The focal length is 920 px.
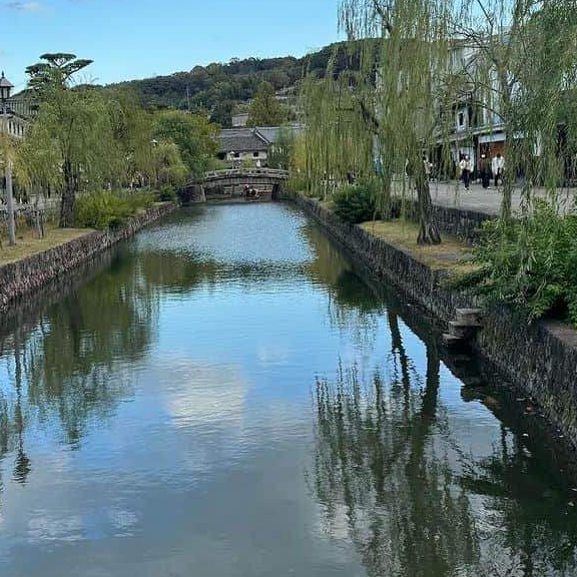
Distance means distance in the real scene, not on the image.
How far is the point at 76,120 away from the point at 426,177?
1298 centimetres

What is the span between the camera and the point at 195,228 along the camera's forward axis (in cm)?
3928

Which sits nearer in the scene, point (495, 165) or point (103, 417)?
point (103, 417)

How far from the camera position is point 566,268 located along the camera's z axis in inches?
404

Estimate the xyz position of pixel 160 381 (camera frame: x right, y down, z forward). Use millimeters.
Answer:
(-1712, 1233, 12381)

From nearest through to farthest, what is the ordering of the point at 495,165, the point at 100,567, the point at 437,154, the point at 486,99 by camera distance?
the point at 100,567 → the point at 486,99 → the point at 437,154 → the point at 495,165

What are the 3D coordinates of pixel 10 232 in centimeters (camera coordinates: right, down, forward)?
(-714, -140, 2310)

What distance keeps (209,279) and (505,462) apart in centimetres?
1441

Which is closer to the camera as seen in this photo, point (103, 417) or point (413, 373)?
point (103, 417)

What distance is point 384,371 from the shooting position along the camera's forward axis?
1295 cm

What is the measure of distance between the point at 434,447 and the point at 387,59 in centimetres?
952

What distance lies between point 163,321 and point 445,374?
6.40 m

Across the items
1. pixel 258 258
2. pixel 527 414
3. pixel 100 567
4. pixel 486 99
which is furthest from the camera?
pixel 258 258

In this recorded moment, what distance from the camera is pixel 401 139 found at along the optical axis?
54.7 ft

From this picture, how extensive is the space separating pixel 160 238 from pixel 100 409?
24435 millimetres

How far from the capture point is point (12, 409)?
11258 mm

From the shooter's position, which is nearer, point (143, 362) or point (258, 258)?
point (143, 362)

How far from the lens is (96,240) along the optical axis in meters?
29.1

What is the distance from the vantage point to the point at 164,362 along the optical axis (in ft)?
44.6

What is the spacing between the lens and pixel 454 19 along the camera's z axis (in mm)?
14641

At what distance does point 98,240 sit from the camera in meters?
29.4

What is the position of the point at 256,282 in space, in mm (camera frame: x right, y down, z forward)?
(-755, -138, 21911)

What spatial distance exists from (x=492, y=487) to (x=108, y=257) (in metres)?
22.0
